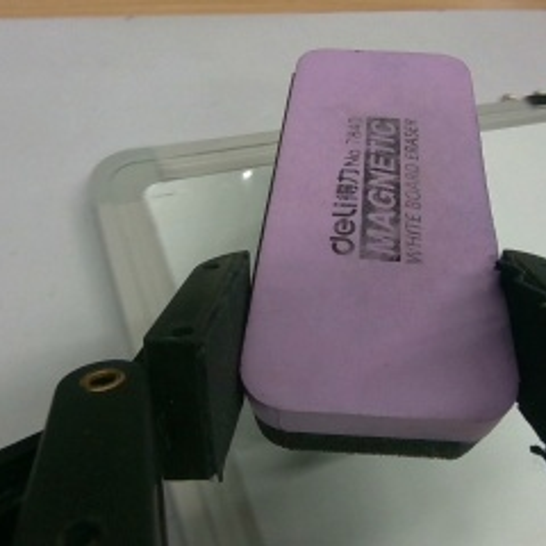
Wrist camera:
The span of the purple eraser at 378,353 from edge to edge is 5 centimetres.
The distance between the lens and the purple eraser at 378,353 is 9 centimetres.
